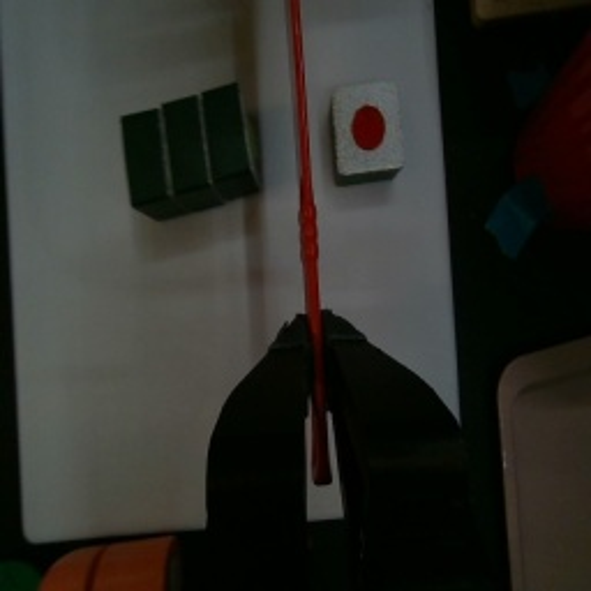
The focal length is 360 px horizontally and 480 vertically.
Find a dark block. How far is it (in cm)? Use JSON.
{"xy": [232, 139], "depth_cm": 19.1}
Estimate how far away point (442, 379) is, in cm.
22.5
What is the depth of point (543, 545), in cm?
22.1
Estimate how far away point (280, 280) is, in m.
0.228
